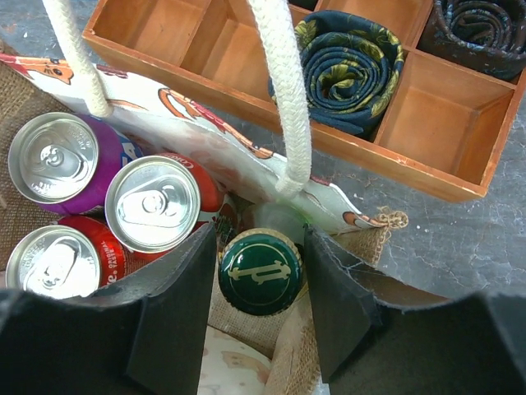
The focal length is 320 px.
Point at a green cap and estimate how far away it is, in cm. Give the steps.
Pixel: (260, 267)
Endpoints: (258, 228), (261, 315)
Size in the image = sqrt((261 - 258)^2 + (315 - 228)^2) = 87 px
Real size: about 2.7 cm
Depth = focal length * real size / size in the image = 320 * 2.7 / 87 = 9.9 cm
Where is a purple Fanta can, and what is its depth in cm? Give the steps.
Pixel: (66, 156)
Endpoints: (23, 127), (106, 190)
Size in the image = sqrt((106 - 23)^2 + (190 - 127)^2) = 104 px
Real size: about 5.8 cm
Depth = focal length * real size / size in the image = 320 * 5.8 / 104 = 17.8 cm
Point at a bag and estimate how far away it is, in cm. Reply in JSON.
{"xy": [159, 118], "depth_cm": 17.8}
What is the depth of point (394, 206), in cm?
28.1
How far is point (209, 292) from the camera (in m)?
0.135
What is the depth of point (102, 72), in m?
0.150
